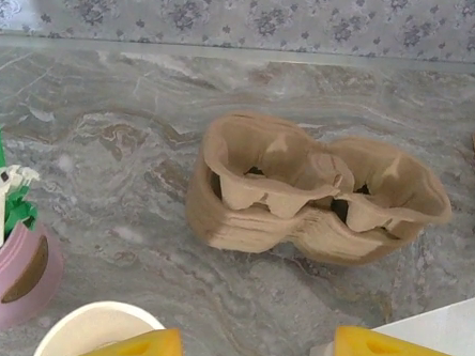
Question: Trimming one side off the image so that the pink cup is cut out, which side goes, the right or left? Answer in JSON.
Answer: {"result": "left"}

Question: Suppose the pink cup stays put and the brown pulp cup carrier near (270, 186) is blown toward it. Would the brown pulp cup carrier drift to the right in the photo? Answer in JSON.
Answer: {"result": "no"}

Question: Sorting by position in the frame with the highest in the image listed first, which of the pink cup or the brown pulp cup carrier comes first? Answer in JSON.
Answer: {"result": "the brown pulp cup carrier"}

